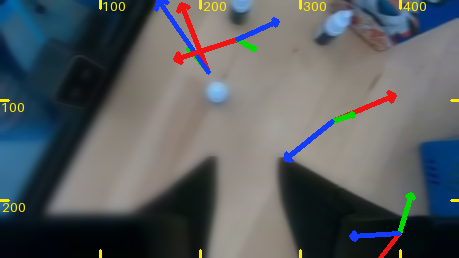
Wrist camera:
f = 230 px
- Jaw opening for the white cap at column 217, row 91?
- 1.9 cm
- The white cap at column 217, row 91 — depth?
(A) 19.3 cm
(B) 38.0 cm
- A
